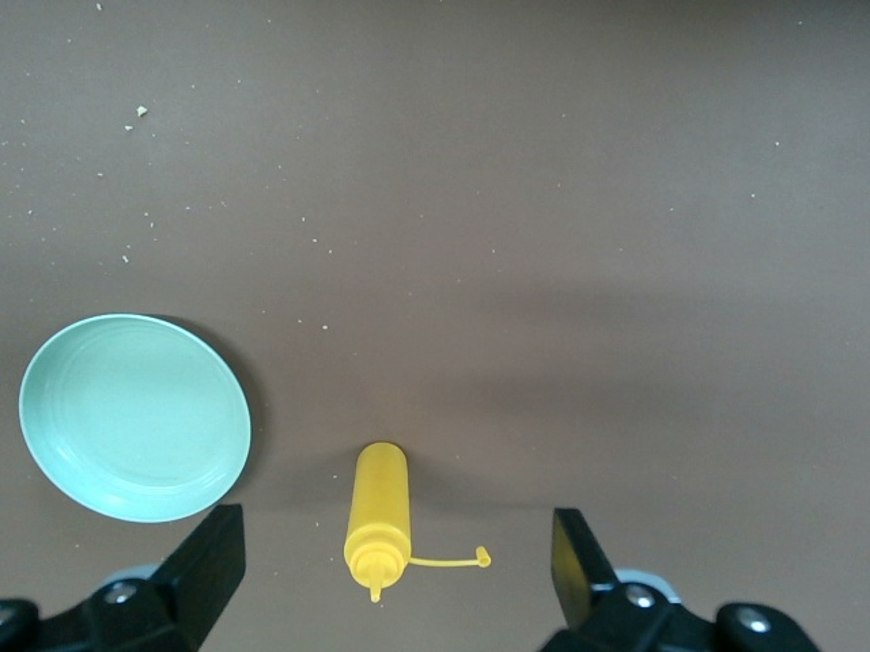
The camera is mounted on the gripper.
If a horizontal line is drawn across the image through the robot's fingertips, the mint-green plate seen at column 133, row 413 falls above it.
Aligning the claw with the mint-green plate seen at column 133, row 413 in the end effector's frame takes 0.266 m to the left and 0.055 m down.
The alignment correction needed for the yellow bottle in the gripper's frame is 0.030 m to the left and 0.104 m down.
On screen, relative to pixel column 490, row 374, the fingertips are lower.
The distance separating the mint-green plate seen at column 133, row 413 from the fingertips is 0.416 m.
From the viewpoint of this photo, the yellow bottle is 0.372 m away.
